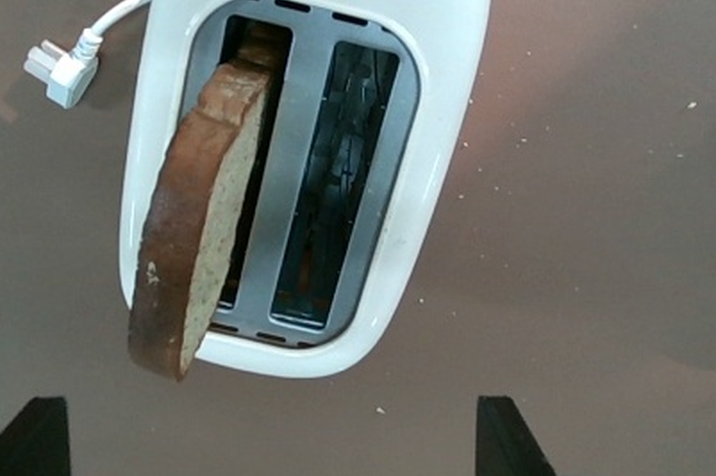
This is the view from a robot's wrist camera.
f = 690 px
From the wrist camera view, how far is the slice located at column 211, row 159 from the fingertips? 8.1 cm
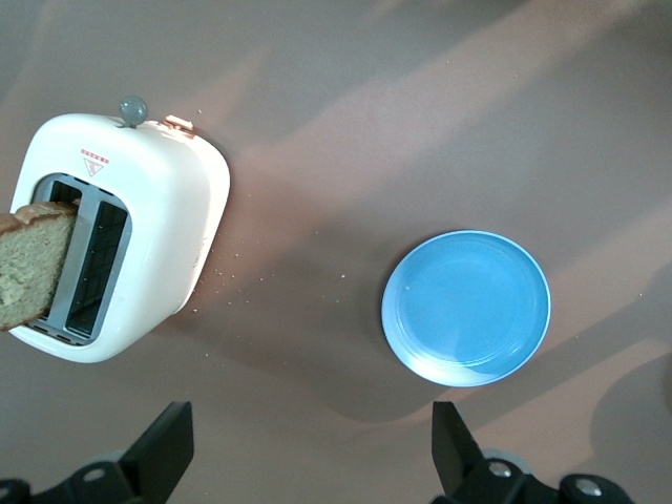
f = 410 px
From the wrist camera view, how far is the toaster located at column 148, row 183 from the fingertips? 25.2 cm
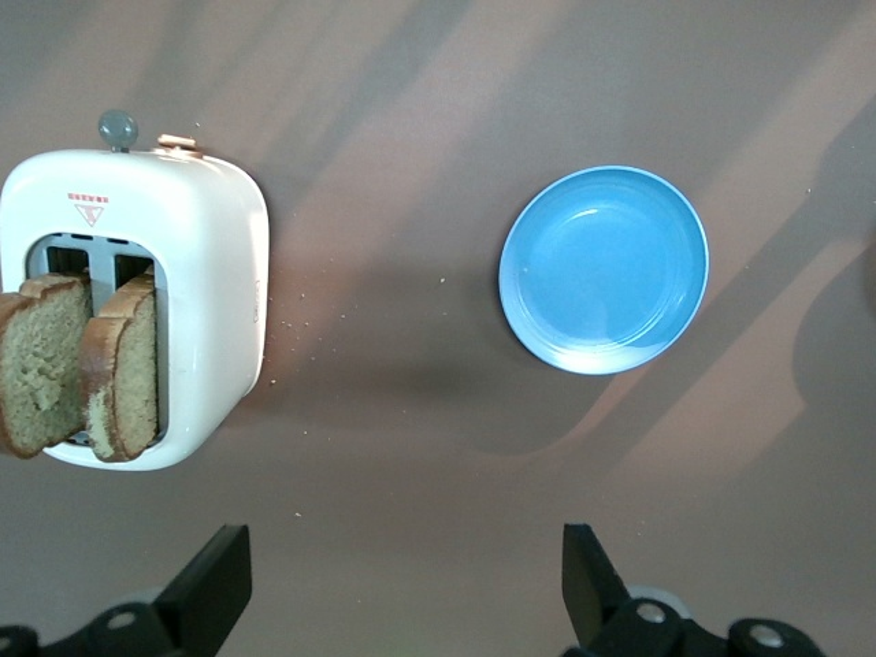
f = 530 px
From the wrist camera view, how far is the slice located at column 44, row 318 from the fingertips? 28.6 cm
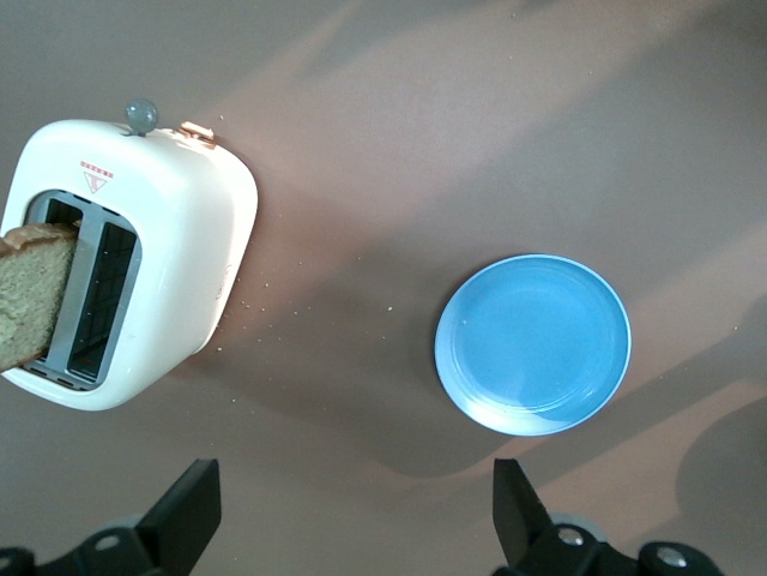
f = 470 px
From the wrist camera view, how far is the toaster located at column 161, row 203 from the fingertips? 25.0 cm
